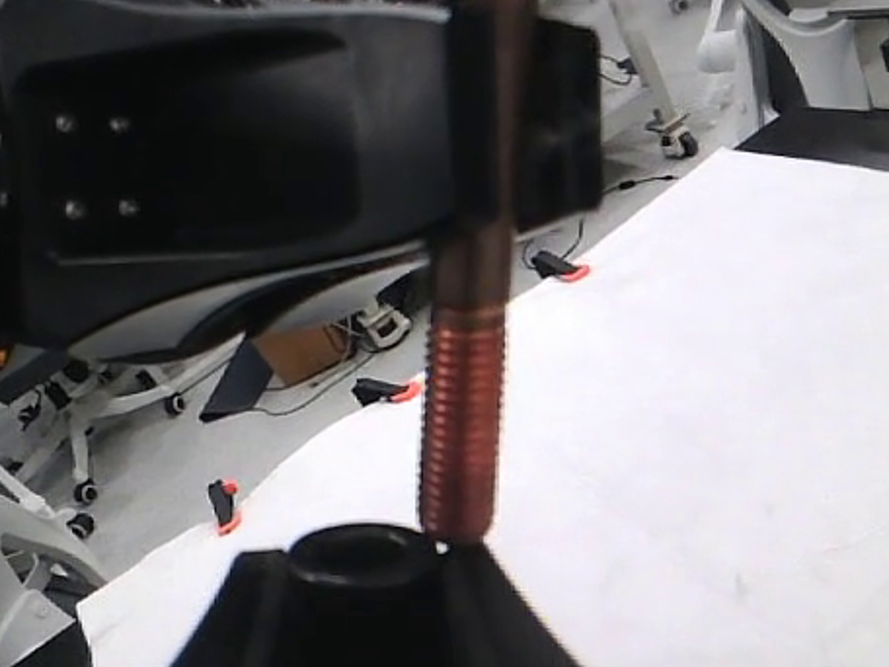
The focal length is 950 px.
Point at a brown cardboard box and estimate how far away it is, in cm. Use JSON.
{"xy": [305, 352], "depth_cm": 255.5}
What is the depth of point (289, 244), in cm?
12.5
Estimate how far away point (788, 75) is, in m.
1.334
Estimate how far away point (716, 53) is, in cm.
144.0
